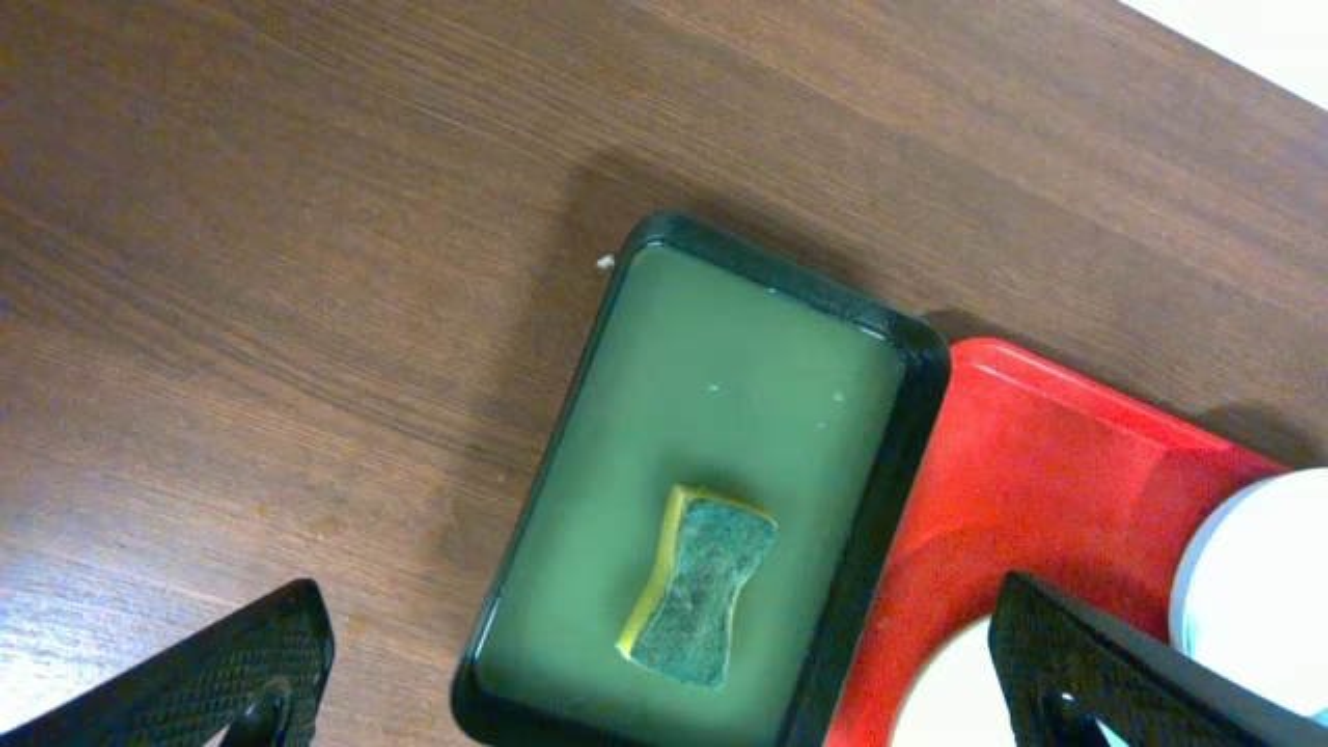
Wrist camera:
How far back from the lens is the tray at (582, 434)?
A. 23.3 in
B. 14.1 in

B

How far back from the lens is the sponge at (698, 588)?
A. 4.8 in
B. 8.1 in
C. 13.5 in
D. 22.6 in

C

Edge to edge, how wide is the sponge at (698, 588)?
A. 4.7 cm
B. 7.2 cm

A

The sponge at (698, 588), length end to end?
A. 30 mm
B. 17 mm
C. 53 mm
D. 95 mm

D

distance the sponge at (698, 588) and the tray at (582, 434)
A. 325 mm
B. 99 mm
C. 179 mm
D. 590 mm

B

